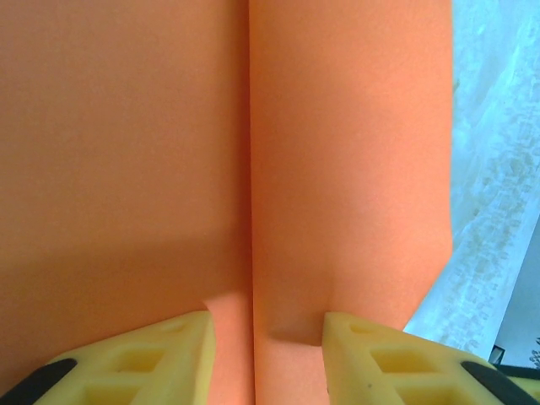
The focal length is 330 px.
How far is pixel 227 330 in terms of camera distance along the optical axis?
0.095 metres

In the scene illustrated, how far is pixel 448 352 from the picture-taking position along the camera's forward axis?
67mm

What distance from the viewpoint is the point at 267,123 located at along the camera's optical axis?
0.274 feet

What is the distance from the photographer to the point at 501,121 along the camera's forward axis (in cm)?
21.9

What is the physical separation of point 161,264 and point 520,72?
0.257m

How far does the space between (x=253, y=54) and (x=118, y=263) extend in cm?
5.7

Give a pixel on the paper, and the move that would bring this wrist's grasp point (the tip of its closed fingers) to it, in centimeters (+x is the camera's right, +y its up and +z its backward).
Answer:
(337, 170), offset (1.9, 4.4, 0.4)

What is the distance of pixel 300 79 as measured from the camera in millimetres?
81

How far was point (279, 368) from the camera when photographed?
0.337 ft

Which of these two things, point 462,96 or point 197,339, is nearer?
point 197,339

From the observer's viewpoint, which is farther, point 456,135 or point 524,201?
point 524,201

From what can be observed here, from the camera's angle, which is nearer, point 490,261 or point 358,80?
point 358,80

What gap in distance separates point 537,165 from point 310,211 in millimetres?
370

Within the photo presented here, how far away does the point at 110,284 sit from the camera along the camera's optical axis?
0.229ft

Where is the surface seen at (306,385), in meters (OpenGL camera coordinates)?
(0.013, -0.057, -0.105)

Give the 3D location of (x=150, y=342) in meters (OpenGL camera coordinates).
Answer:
(-0.024, -0.029, -0.071)

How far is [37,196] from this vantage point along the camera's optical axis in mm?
58
